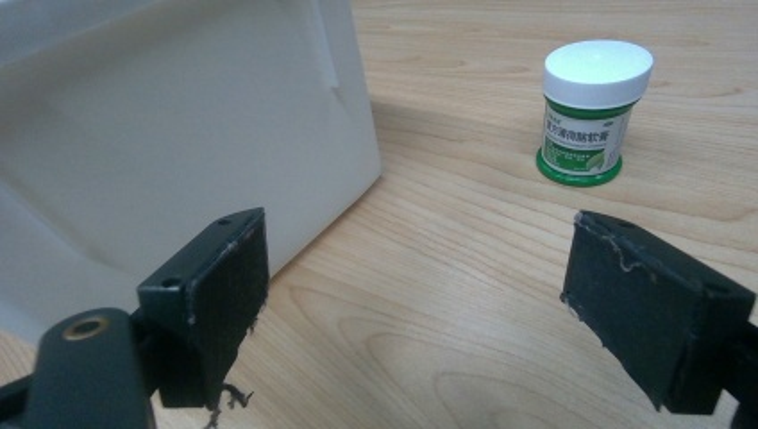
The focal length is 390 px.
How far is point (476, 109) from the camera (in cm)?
25.3
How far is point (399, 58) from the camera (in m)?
0.335
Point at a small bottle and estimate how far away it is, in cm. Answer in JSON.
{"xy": [597, 70], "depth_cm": 15.7}
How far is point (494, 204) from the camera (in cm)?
18.9
